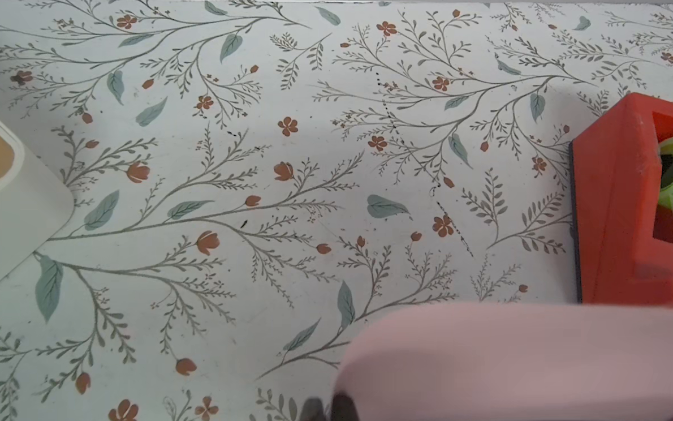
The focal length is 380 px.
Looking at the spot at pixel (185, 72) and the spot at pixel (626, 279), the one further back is the spot at pixel (185, 72).
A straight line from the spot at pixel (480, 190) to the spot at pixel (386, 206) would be 7.7cm long.
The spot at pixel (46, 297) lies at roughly 23.4cm from the camera.
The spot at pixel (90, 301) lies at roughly 23.6cm from the camera.
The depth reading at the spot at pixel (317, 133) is 30.0cm.
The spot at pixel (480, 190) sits 29.3cm from the camera.
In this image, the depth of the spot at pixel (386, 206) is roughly 28.0cm.
